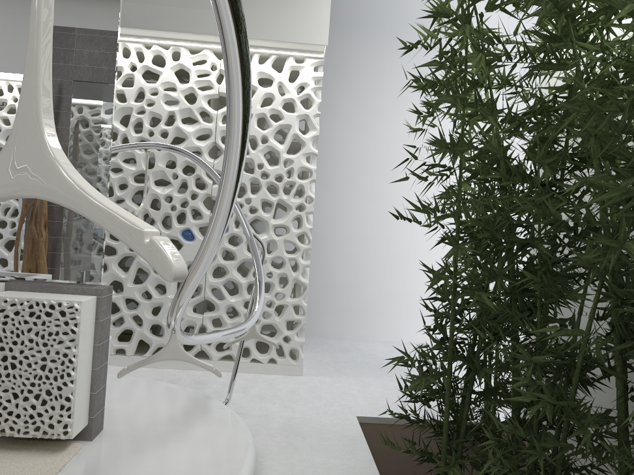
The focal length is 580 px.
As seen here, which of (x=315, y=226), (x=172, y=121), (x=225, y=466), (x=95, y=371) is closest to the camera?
(x=225, y=466)

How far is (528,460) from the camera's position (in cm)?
234

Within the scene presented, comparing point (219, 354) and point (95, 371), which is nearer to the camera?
point (95, 371)

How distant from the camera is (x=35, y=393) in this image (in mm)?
2923

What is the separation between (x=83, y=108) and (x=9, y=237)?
85 cm

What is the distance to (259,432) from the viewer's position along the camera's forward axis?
13.0 feet

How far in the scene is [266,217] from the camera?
5.62 m

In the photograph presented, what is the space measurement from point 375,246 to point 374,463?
181 inches

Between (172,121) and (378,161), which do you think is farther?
(378,161)

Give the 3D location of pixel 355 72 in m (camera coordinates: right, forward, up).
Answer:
(0.53, 7.94, 2.27)

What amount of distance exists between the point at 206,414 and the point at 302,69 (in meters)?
3.41

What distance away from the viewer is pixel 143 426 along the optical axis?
3.50 m

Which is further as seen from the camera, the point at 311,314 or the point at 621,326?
the point at 311,314

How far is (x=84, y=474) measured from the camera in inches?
110

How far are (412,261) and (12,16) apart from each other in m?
5.84

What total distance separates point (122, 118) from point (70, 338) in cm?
381

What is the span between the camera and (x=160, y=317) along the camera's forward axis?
556 centimetres

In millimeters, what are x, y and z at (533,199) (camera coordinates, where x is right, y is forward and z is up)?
(982, 2622, 173)

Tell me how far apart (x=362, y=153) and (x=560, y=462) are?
19.5 ft

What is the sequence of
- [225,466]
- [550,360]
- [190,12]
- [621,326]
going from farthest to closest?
[190,12] > [225,466] > [550,360] > [621,326]

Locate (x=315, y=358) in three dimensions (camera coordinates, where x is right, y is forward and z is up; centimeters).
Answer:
(-2, 649, -136)

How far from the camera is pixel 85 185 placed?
0.59 m

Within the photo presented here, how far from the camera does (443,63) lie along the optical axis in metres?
2.48
